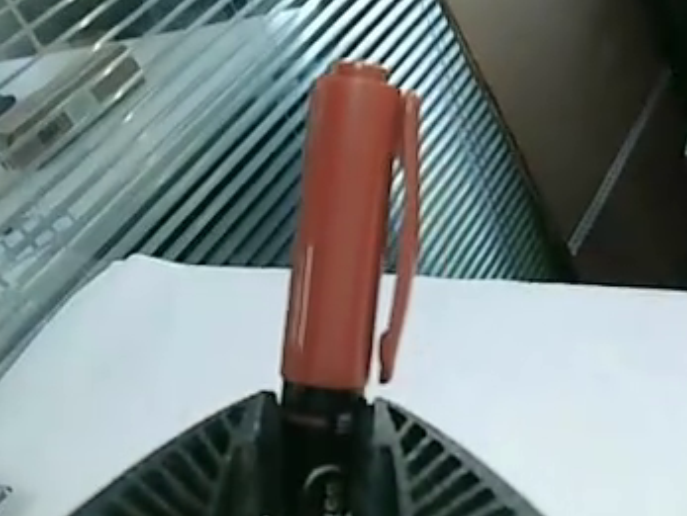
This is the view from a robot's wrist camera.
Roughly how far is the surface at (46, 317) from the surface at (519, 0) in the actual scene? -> About 70.2 cm.
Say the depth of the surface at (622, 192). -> About 130.0 cm.
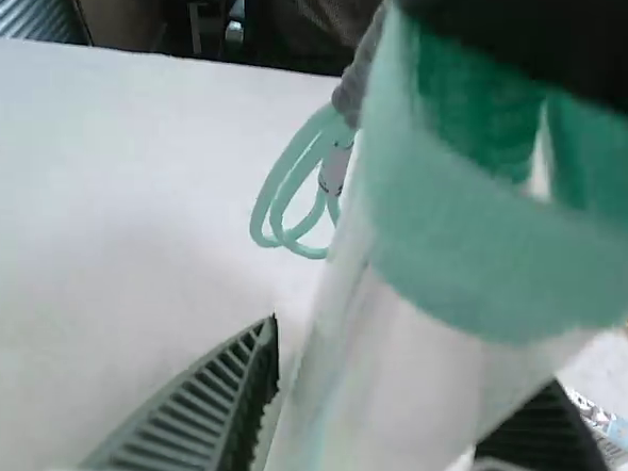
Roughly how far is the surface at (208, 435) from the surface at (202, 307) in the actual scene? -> About 17.4 cm.
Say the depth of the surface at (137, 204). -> About 29.0 cm.
